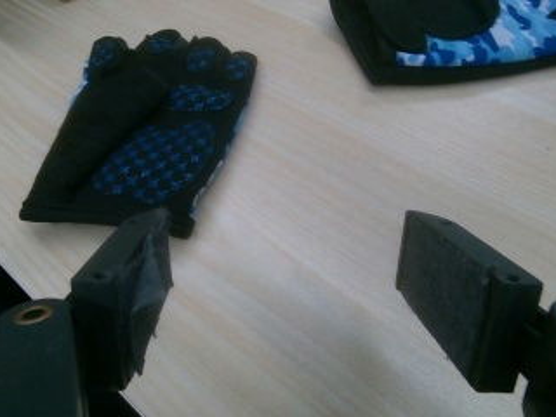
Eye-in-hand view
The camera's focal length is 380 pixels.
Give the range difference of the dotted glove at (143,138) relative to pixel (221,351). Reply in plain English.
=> The dotted glove at (143,138) is more remote from the camera than pixel (221,351) by 3.4 cm.
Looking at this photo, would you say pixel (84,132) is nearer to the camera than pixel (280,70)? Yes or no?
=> yes
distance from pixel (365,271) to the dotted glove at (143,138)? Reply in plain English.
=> Measured in 3D, the distance from pixel (365,271) to the dotted glove at (143,138) is 10.6 cm.
